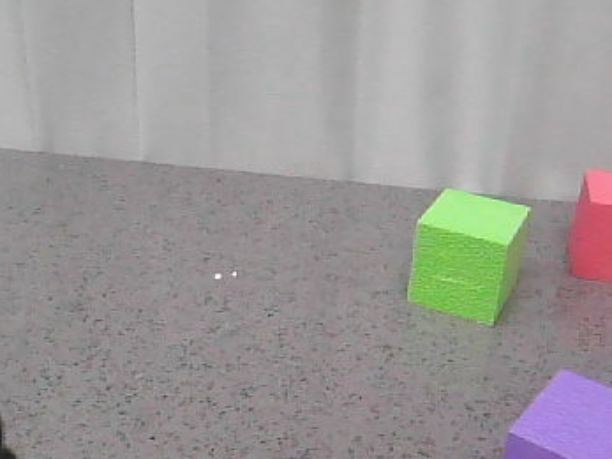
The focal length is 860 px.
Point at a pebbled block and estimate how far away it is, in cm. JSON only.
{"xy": [470, 239], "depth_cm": 53.4}
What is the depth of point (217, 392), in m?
0.48
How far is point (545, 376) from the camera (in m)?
0.51
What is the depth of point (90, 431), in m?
0.44
